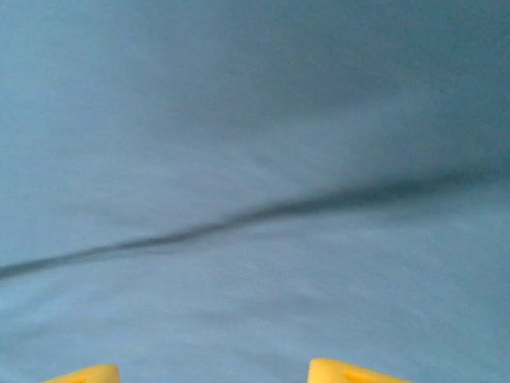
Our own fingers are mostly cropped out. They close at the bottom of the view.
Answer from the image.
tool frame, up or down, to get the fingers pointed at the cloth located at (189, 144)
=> up
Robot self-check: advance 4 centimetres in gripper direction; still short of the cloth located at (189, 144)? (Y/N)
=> Y
